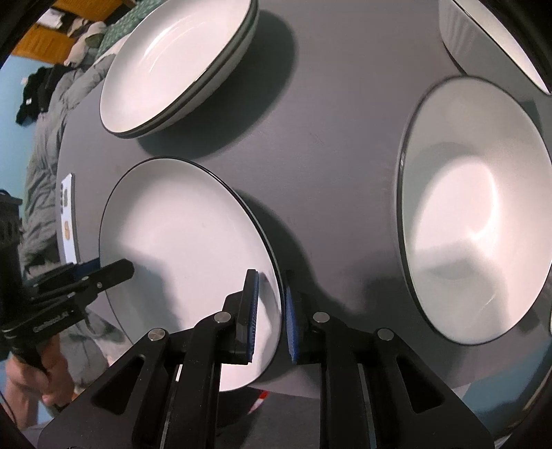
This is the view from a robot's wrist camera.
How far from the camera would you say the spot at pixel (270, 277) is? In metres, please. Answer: 0.103 m
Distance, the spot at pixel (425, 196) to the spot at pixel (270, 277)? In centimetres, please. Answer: 9.3 cm
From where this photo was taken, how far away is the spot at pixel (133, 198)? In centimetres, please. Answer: 13.2 cm
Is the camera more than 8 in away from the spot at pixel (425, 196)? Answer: no
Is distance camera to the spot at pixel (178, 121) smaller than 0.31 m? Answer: yes
